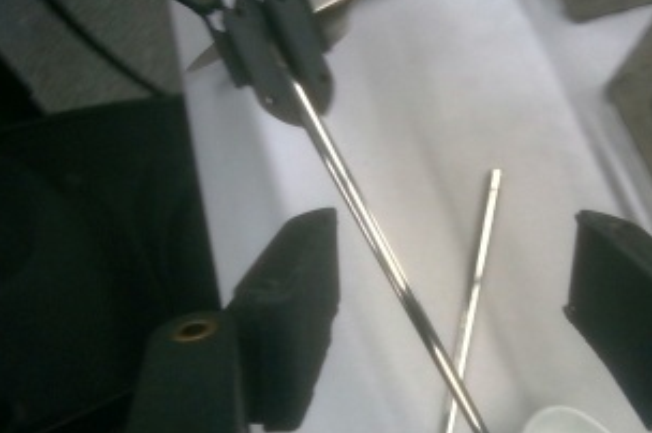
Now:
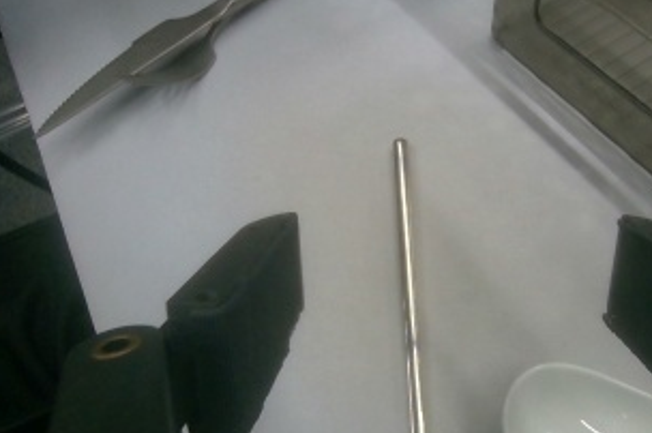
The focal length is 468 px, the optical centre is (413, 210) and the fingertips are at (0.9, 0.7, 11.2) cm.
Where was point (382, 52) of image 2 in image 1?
[502, 71]
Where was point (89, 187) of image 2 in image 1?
[222, 127]
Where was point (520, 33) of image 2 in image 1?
[633, 104]
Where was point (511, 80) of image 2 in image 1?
[608, 137]
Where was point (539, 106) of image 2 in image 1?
[625, 172]
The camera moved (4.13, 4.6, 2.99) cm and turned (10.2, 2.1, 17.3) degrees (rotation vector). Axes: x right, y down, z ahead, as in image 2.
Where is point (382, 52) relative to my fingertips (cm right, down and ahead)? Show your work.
Match in image 1: (502, 71)
Lens distortion: small
With the camera's turn undone = (502, 71) rotated by (-10.2, -2.1, -17.3) degrees = (450, 141)
Disparity in y = 141 − 52 = 89 px
Pixels from centre = 141 − 210 = -69 px
Depth = (focal length × move down − pixels from centre × move ahead) ÷ disparity = (468 × 4.6 − (-69) × 2.99) ÷ 89 = (2152.8 − (-206.31)) ÷ 89 = 2359.11 ÷ 89 = 26.5 cm
Right of the camera = (x − centre x) × depth ÷ focal length = (382 − 413) × 26.5 ÷ 468 = -1.8 cm
Down from the camera = (y − centre y) × depth ÷ focal length = (52 − 210) × 26.5 ÷ 468 = -8.9 cm
From the fingertips = (right, down, depth) − fingertips = (-1.8, -8.9, 26.5) − (0.9, 0.7, 11.2) = (-2.7, -9.6, 15.3) cm
Between the fingers? no
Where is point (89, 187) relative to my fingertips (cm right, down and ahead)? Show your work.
Match in image 1: (222, 127)
Lens distortion: small
With the camera's turn undone = (222, 127) rotated by (-10.2, -2.1, -17.3) degrees = (199, 273)
Disparity in x = 199 − 89 = 110 px
Pixels from centre = 199 − 413 = -214 px
Depth = (focal length × move right − pixels from centre × move ahead) ÷ disparity = (468 × 4.13 − (-214) × 2.99) ÷ 110 = (1932.84 − (-639.86)) ÷ 110 = 2572.7 ÷ 110 = 23.4 cm
Right of the camera ≈ -16.4 cm
Down from the camera ≈ -1.1 cm
From the fingertips = (right, down, depth) − fingertips = (-16.4, -1.1, 23.4) − (0.9, 0.7, 11.2) = (-17.3, -1.8, 12.2) cm
Between the fingers? no
